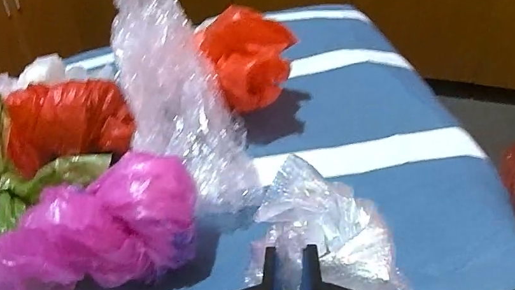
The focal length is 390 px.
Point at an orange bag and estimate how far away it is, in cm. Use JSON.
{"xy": [246, 60], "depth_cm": 25.1}
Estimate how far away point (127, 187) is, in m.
0.163
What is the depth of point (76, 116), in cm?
24.3
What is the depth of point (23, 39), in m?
1.171
